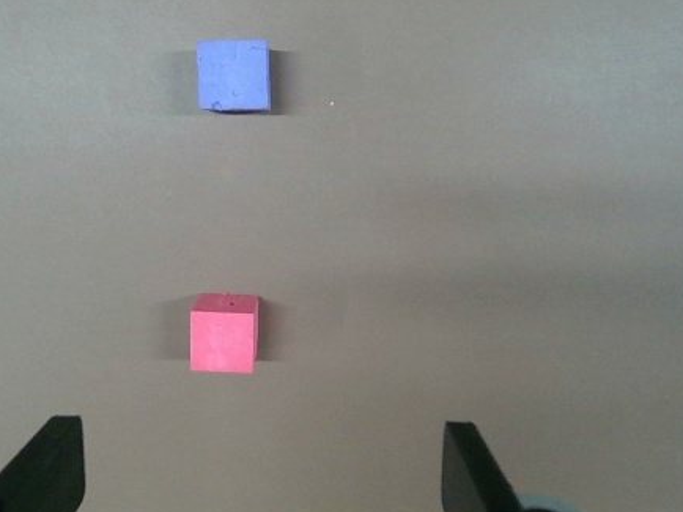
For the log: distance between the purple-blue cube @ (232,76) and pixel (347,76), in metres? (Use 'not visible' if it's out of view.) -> It comes to 0.120 metres.
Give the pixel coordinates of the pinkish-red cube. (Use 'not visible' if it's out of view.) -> (224,333)
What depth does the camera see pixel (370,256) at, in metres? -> Pixel (370,256) sits about 0.623 metres away.
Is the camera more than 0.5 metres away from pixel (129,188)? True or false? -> true
